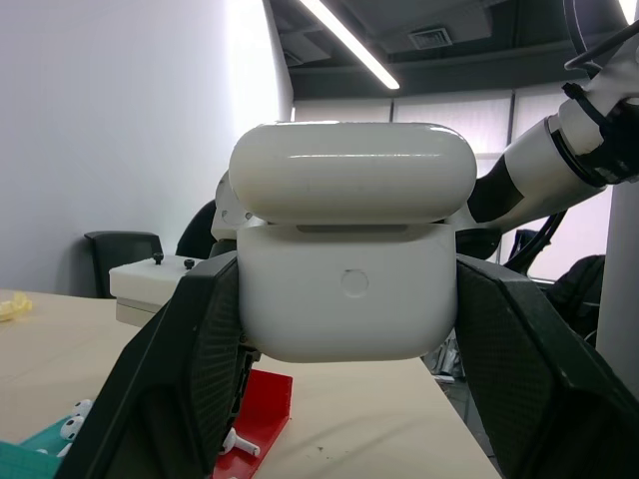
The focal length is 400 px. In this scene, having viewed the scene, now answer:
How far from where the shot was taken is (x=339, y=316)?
0.085 meters

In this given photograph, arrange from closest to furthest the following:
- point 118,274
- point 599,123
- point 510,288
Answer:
point 510,288 < point 118,274 < point 599,123

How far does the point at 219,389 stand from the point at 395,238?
4.7 centimetres

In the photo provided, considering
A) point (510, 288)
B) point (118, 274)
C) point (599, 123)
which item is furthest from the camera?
point (599, 123)

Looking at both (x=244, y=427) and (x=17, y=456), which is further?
(x=244, y=427)

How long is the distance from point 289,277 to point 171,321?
27 millimetres

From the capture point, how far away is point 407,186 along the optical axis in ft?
0.250

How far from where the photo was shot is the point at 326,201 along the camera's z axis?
7.8 cm

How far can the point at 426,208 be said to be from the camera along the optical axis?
0.260 feet

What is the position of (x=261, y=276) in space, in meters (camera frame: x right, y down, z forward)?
(-0.013, 0.008, 0.087)

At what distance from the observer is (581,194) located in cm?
28.5

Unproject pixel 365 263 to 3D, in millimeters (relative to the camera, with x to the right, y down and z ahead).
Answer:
(10, 5, 86)

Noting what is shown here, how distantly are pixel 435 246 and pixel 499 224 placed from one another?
271 millimetres

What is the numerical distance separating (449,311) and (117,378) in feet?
0.216

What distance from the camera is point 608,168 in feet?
0.862

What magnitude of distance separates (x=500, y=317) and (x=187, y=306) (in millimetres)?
56

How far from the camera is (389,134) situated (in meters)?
0.076

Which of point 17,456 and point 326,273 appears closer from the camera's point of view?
point 326,273

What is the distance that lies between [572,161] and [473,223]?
86 millimetres

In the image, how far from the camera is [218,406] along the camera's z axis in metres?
0.072

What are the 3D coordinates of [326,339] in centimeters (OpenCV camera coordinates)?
(0.2, 2.1, 8.5)

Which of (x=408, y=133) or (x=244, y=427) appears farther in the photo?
(x=244, y=427)

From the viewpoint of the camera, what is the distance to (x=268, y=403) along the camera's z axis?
0.351m
